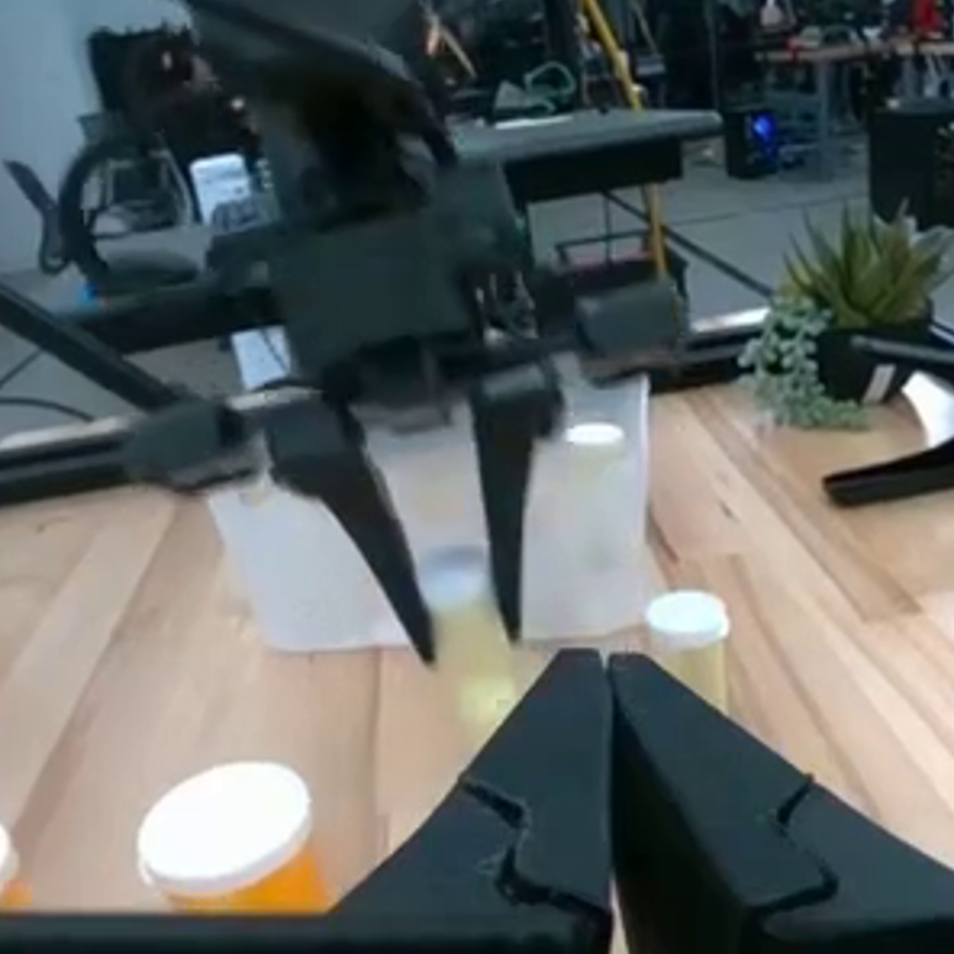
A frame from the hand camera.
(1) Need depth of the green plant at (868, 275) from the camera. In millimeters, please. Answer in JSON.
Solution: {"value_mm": 625}
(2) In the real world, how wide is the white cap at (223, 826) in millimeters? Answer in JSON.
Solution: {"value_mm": 44}
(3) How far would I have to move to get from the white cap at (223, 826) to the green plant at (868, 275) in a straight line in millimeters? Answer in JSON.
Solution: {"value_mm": 509}
